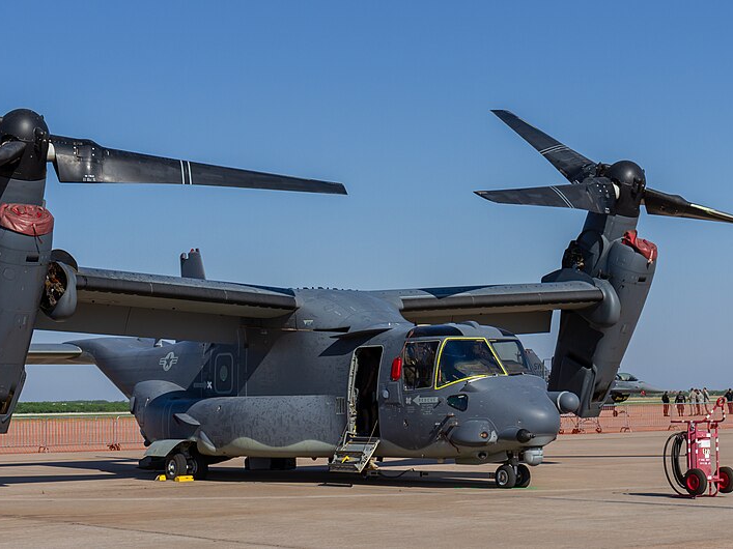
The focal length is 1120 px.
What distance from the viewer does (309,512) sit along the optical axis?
1301 cm

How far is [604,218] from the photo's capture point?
830 inches

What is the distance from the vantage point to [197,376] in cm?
2081

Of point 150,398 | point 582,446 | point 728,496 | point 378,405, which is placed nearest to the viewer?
point 728,496

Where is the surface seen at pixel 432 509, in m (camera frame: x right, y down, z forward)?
(0.78, 2.77, 13.29)

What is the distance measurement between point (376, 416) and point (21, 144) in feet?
22.3

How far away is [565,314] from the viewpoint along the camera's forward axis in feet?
72.1

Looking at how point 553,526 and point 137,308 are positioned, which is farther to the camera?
point 137,308

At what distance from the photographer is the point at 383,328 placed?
58.6 feet

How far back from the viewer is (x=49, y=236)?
593 inches

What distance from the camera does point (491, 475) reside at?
18075 mm

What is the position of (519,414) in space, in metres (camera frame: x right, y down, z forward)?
(2.09, 1.92, 15.44)

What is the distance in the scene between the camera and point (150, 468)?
70.2 feet

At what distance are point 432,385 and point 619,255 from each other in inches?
240

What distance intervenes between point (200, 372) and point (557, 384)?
6.93 meters

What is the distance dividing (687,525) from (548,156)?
12.1 meters

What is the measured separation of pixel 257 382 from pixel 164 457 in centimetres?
213

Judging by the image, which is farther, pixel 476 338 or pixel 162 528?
pixel 476 338

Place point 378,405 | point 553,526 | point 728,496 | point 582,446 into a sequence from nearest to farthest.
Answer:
point 553,526, point 728,496, point 378,405, point 582,446

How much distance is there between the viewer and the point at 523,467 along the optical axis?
16.2 meters

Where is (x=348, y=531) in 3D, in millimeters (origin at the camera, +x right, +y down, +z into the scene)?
(-173, 2524, 10976)

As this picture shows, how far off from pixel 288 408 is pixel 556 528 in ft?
25.6

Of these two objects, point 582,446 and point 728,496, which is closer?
point 728,496
